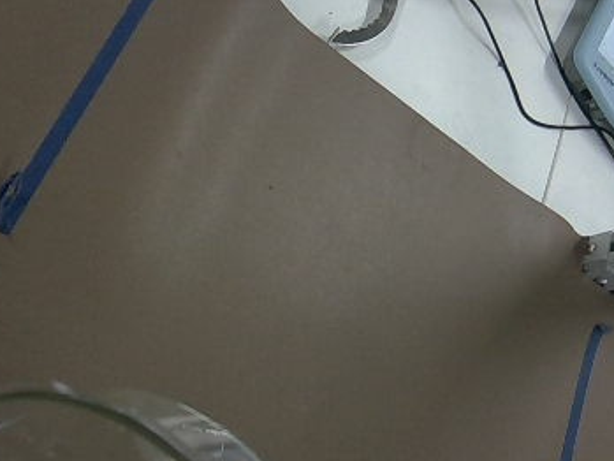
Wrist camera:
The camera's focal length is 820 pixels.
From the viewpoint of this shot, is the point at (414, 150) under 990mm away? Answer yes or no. Yes
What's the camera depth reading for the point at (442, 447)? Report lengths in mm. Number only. 510
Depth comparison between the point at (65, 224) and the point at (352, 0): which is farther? point at (352, 0)
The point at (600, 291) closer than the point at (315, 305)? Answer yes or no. No
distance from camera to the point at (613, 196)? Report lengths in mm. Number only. 818
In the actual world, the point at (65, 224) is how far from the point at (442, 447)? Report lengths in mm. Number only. 266
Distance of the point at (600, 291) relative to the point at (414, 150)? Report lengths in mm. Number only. 189
